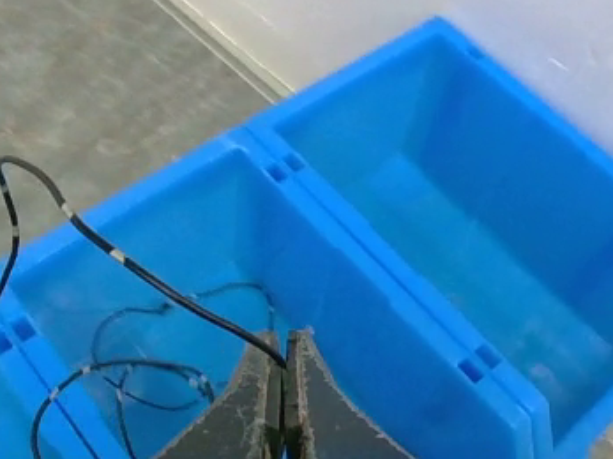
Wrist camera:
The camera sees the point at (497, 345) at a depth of 0.433 m.
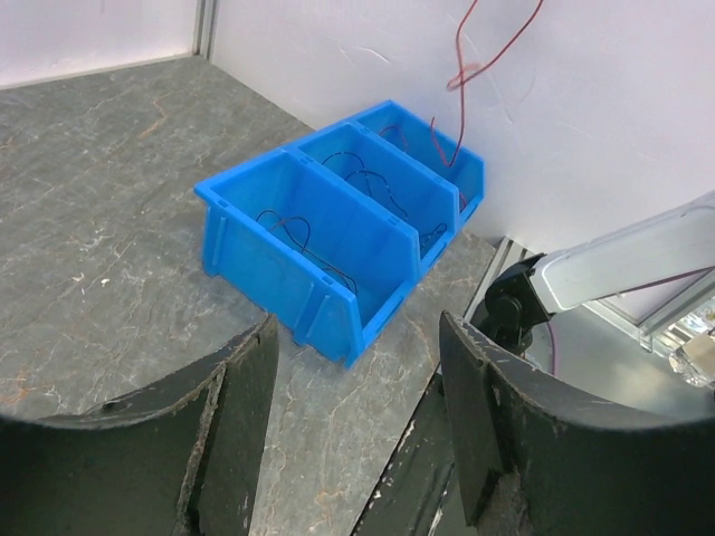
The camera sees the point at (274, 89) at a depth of 0.888 m.
